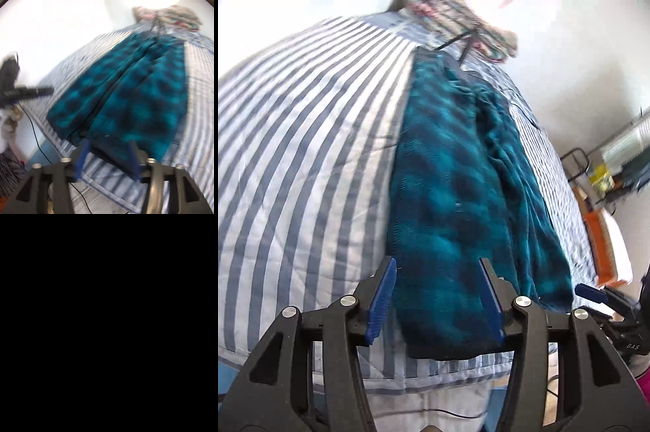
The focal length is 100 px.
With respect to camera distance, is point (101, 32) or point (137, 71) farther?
point (101, 32)

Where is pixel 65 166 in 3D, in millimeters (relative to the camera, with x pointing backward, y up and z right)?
(-67, -48, -34)

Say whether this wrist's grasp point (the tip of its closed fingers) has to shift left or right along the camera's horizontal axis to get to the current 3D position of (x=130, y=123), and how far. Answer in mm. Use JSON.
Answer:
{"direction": "right", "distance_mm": 38}

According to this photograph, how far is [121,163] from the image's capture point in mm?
135

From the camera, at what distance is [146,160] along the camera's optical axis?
0.250 feet

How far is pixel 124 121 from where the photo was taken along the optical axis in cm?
17.1

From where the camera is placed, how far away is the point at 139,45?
0.310 metres

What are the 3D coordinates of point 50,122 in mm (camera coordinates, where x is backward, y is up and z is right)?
(-230, -39, -148)

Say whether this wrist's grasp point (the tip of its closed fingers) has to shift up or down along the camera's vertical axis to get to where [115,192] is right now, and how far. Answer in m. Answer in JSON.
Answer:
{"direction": "down", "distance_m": 0.097}

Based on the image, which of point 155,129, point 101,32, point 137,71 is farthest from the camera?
point 101,32

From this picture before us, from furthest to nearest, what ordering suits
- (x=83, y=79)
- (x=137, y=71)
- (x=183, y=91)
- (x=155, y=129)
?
(x=83, y=79), (x=137, y=71), (x=183, y=91), (x=155, y=129)

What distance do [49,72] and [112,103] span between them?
459mm

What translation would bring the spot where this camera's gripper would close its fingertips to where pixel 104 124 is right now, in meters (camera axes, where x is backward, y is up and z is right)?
(-0.049, 0.013, -0.005)

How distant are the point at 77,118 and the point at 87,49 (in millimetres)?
464

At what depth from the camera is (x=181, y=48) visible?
28.1 centimetres

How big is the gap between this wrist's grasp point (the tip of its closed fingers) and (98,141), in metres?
0.041

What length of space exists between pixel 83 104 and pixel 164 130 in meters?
0.172

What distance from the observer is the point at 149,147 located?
12.9 cm

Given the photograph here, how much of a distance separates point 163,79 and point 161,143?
14.6cm

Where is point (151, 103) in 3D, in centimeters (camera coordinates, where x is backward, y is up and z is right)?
(-17.1, 0.7, 8.1)

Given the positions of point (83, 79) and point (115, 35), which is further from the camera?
point (115, 35)

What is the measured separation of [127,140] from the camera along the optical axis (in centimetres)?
15.1

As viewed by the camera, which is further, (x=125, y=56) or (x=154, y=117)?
(x=125, y=56)

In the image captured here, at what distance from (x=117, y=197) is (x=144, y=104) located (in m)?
0.173

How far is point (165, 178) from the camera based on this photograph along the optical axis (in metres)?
0.058

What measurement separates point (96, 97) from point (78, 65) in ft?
0.850

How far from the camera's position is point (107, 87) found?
8.66 inches
